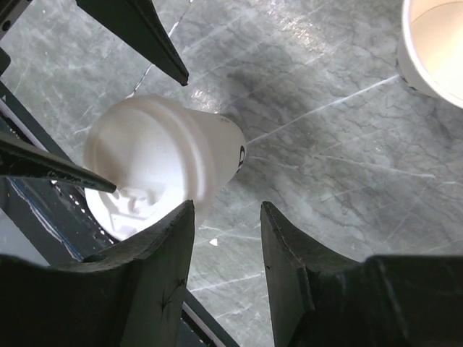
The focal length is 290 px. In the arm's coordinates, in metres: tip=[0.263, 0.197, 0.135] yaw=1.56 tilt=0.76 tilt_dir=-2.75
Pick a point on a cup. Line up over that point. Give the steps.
Cup: at (168, 155)
Going straight down, the gripper lands at: (279, 168)
Error right in the image ≈ -0.031 m
Error up in the image ≈ 0.026 m
Image right, in the arm's axes = (cos(yaw), sin(yaw)) = (cos(1.56), sin(1.56)) = (0.011, 1.000)
Image up, in the arm's axes = (-sin(yaw), cos(yaw)) = (-1.000, 0.011)
Move = error right * image right + error up * image up = -0.031 * (0.011, 1.000) + 0.026 * (-1.000, 0.011) = (-0.026, -0.031) m
Goal = tip + move = (0.263, 0.197) + (-0.026, -0.031) = (0.237, 0.166) m
Distance to move = sqrt((-0.026)^2 + (-0.031)^2) = 0.040 m
Lined up already (within 0.02 m)? 0.040 >= 0.02, so no
